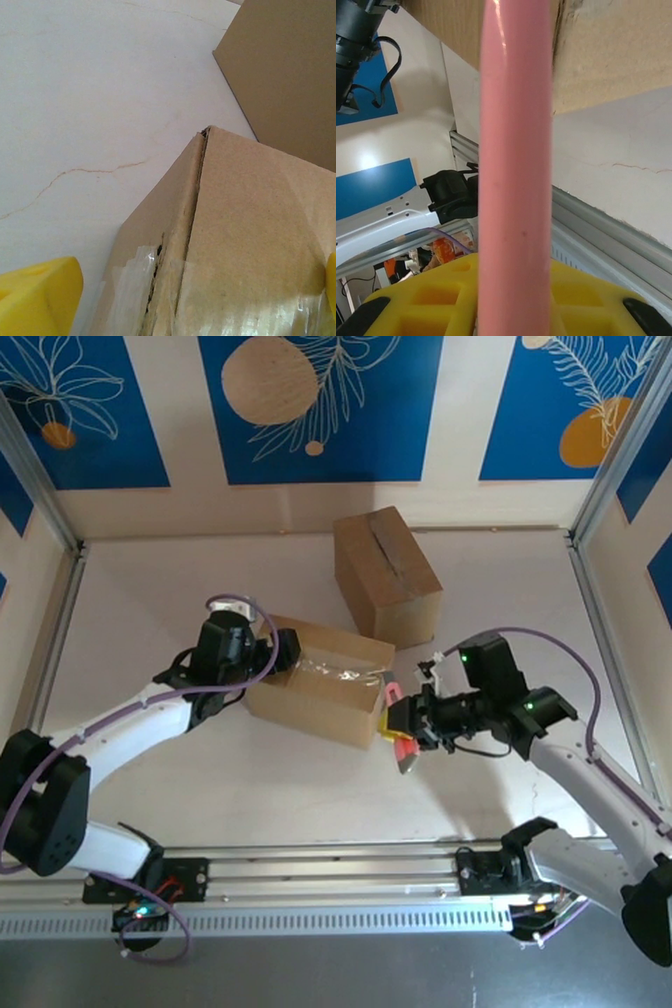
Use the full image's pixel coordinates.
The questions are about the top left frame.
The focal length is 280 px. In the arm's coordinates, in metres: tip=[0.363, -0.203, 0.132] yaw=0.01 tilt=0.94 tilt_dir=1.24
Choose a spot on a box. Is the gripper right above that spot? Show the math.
Box: pixel (330, 77)
Spot straight below the gripper: (201, 270)
Error right in the image ≈ 0.138 m
Error up in the image ≈ 0.160 m
Image right, in the arm's axes = (cos(yaw), sin(yaw)) = (cos(0.01), sin(0.01)) = (1.000, 0.010)
Image up, in the arm's axes = (-sin(yaw), cos(yaw)) = (-0.010, 1.000)
Move = error right × image right + error up × image up = 0.138 × (1.000, 0.010) + 0.160 × (-0.010, 1.000) = (0.136, 0.161) m
Target = tip + move = (0.363, -0.203) + (0.136, 0.161) = (0.499, -0.042) m
Distance to move = √(0.136² + 0.161²) = 0.211 m
Lined up (within 0.02 m)? 0.211 ≥ 0.02, so no
